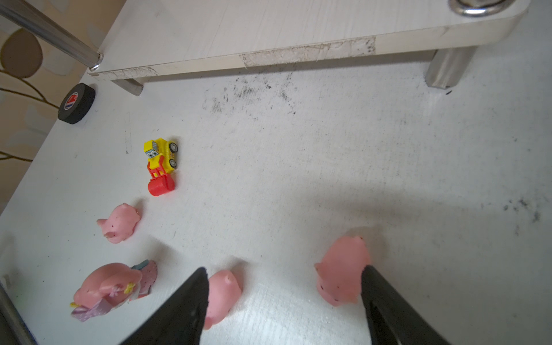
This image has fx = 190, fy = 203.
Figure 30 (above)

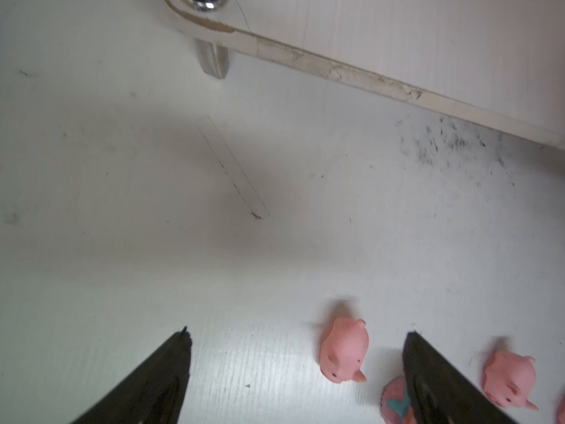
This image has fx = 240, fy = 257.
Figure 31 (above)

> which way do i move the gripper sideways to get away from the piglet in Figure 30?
Right.
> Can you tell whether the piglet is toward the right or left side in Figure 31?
Right.
